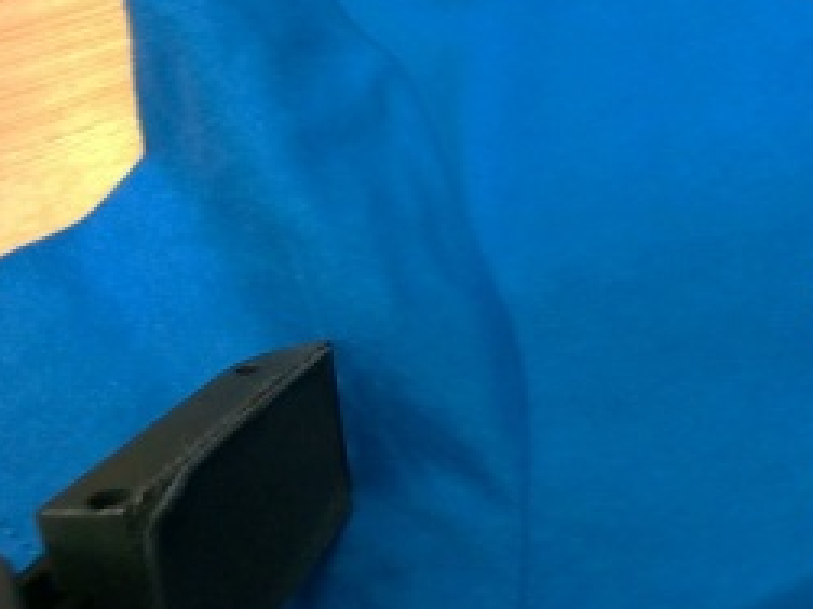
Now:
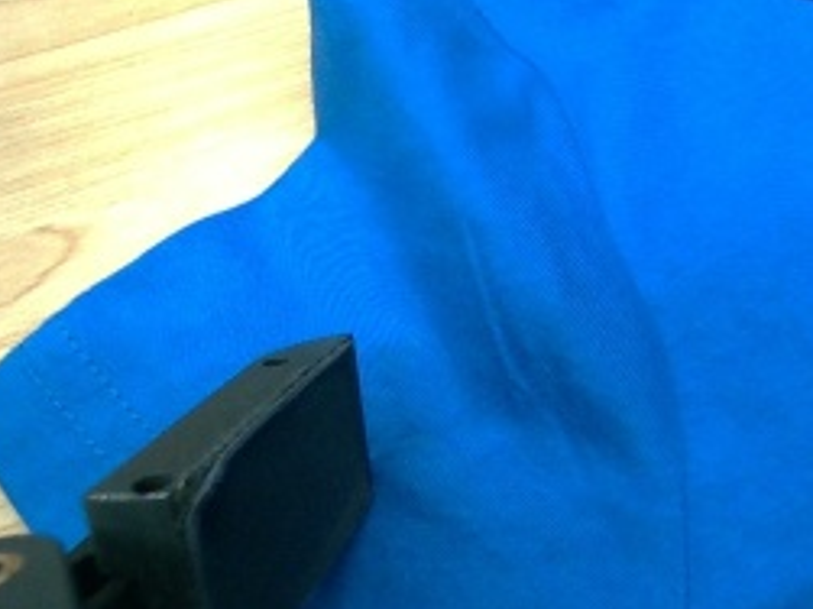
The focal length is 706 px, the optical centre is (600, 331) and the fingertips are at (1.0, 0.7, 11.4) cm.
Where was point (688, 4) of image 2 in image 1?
out of view
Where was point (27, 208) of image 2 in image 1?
out of view
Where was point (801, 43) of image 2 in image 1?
[684, 18]
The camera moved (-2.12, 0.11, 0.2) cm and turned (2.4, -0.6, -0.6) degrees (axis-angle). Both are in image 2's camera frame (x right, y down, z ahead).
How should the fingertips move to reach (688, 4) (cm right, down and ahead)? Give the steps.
In image 1: out of view, so can't triangulate
Estimated depth ≈ 14.5 cm
Right of the camera = (x − centre x) × depth ÷ focal length = (688 − 600) × 14.5 ÷ 706 = 1.8 cm
Down from the camera = (y − centre y) × depth ÷ focal length = (4 − 331) × 14.5 ÷ 706 = -6.7 cm
Offset = (right, down, depth) − fingertips = (1.8, -6.7, 14.5) − (1.0, 0.7, 11.4) = (0.8, -7.4, 3.1) cm
Between the fingers? no
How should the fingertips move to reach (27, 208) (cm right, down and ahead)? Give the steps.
In image 1: out of view, so can't triangulate
Estimated depth ≈ 12.2 cm
Right of the camera = (x − centre x) × depth ÷ focal length = (27 − 600) × 12.2 ÷ 706 = -9.9 cm
Down from the camera = (y − centre y) × depth ÷ focal length = (208 − 331) × 12.2 ÷ 706 = -2.1 cm
Offset = (right, down, depth) − fingertips = (-9.9, -2.1, 12.2) − (1.0, 0.7, 11.4) = (-10.9, -2.8, 0.8) cm
Between the fingers? no
